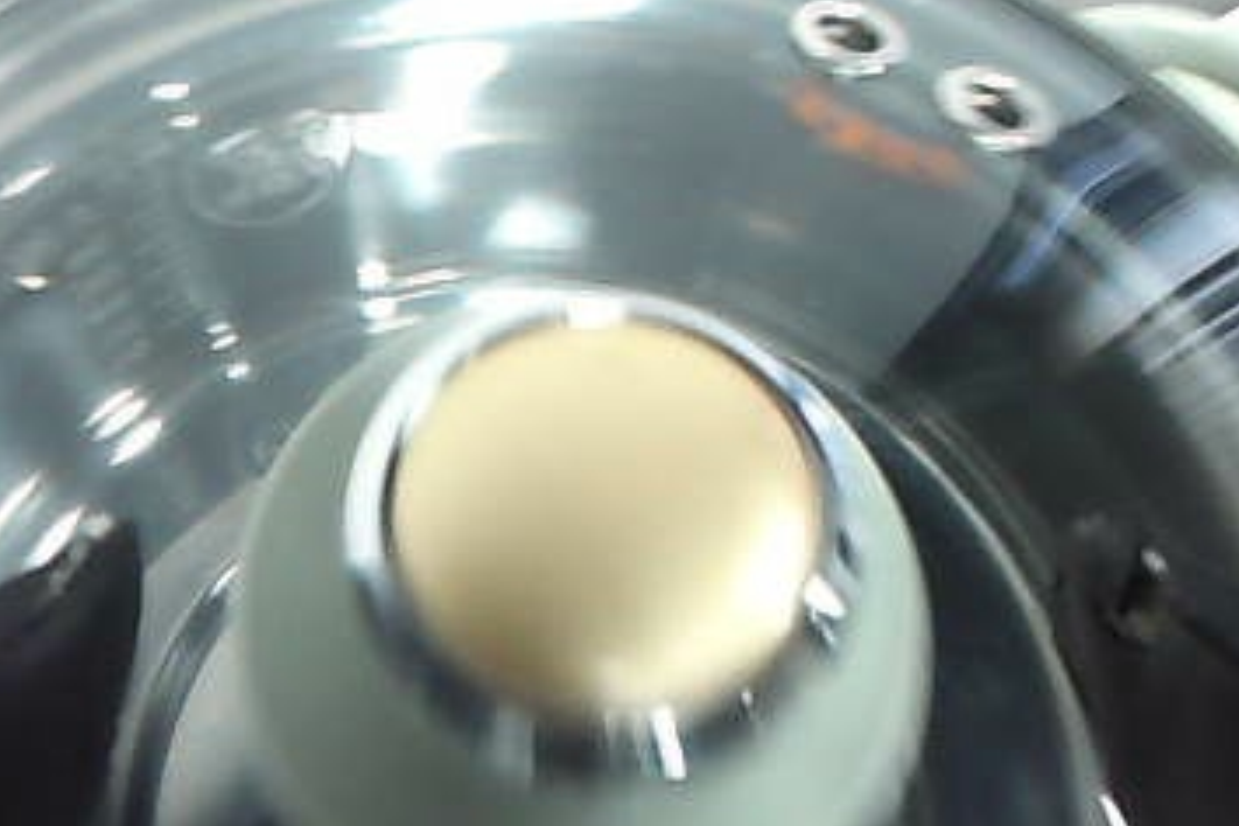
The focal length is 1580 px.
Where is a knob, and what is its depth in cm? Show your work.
Location: (600, 596)
Endpoints: (431, 400), (783, 647)
Size in the image = sqrt((783 - 431)^2 + (647 - 400)^2) = 430 px
Physical size: about 3.9 cm
Depth = focal length * physical size / size in the image = 1580 * 3.9 / 430 = 14.3 cm
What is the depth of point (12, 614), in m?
0.11
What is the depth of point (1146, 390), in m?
0.23
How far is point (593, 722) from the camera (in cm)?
13.7
